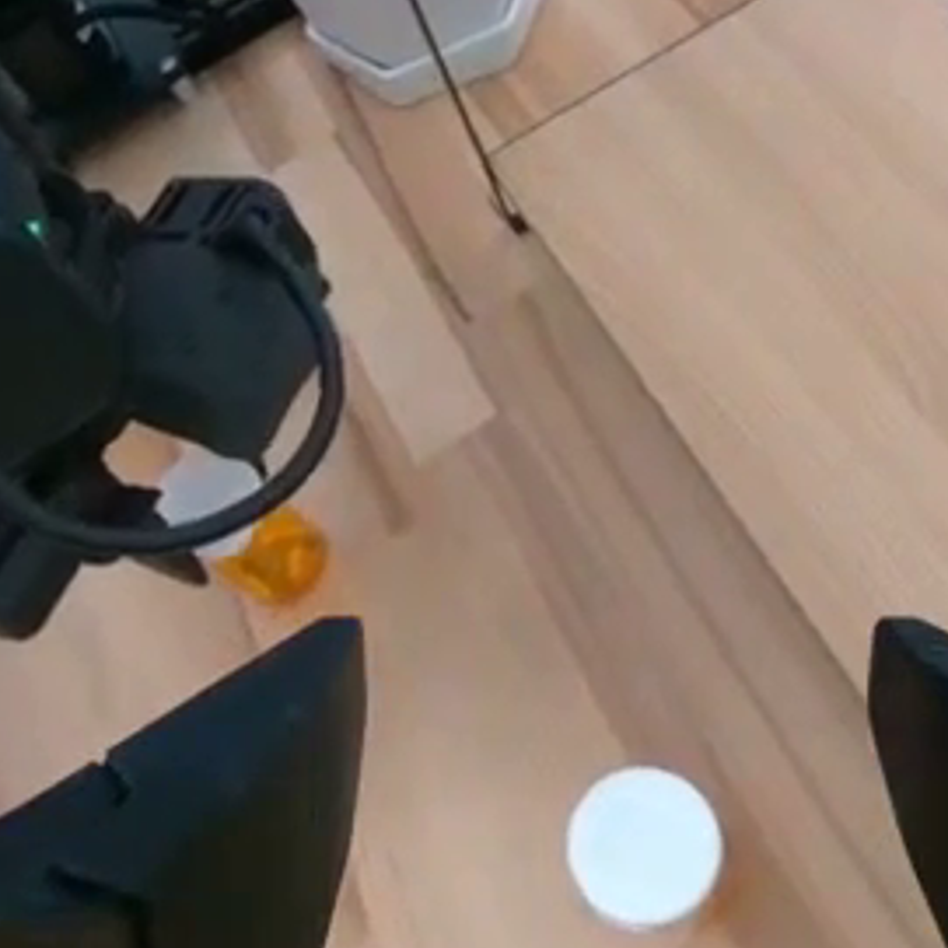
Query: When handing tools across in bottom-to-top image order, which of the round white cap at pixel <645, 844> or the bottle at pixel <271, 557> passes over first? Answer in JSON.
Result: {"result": "the round white cap"}
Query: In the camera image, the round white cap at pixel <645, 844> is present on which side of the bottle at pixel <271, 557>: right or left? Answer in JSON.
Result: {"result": "right"}
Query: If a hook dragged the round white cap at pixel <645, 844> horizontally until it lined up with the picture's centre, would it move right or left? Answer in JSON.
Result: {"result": "left"}
